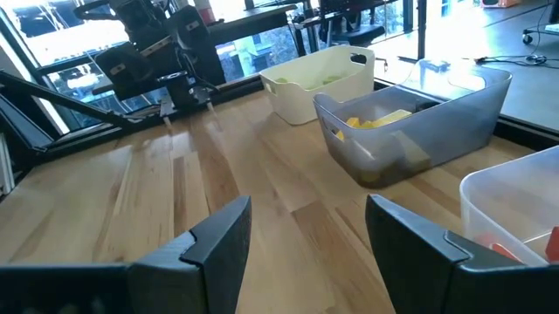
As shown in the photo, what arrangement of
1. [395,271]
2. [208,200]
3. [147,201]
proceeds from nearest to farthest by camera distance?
[395,271] < [208,200] < [147,201]

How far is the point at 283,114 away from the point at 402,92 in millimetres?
211

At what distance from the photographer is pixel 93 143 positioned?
2.174ft

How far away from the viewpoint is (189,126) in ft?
2.088

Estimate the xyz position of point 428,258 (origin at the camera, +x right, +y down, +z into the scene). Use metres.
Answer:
(0.035, 0.024, 0.068)

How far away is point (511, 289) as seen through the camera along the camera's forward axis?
47mm

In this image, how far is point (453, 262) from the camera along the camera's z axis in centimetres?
6.0

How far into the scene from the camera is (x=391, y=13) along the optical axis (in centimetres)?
358.4

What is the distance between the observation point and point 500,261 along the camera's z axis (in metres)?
0.060

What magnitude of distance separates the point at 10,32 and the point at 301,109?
3.386 metres

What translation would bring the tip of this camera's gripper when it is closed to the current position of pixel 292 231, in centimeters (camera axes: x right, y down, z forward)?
(-0.3, 5.9, 19.0)

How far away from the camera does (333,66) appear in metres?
0.624

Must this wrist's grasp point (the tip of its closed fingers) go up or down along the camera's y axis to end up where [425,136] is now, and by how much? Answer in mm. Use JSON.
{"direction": "up", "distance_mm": 41}

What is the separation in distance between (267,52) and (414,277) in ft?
10.012

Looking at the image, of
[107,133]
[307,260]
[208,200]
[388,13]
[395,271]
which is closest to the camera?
[395,271]

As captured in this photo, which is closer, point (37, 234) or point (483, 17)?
point (37, 234)

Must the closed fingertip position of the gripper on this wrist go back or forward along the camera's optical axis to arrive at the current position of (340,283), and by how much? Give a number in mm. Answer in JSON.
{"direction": "forward", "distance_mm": 128}

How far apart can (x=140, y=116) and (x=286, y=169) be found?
1.602 ft

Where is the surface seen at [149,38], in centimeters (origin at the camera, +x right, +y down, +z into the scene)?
(-24.0, -21.2, 50.0)

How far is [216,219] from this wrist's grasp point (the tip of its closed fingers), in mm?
41

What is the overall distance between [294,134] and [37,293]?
18.03 inches

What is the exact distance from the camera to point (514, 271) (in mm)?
47

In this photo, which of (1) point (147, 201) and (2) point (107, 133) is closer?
(1) point (147, 201)

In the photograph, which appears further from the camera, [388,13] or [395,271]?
[388,13]

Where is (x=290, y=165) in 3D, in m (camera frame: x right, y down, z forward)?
(0.008, 0.011, 0.409)

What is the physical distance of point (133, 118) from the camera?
69.0cm

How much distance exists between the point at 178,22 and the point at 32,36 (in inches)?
124.93
